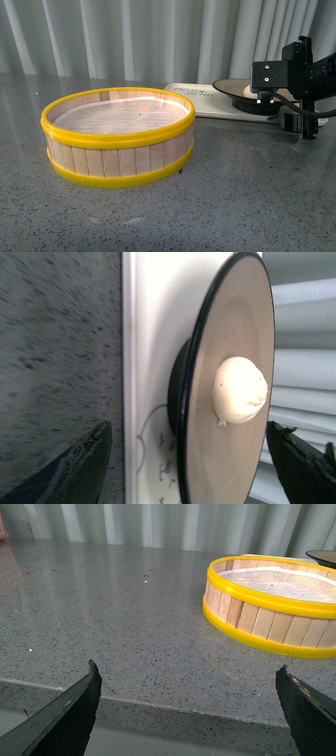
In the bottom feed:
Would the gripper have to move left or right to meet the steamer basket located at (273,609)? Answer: right
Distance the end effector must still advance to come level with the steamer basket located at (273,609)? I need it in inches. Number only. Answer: 4.9
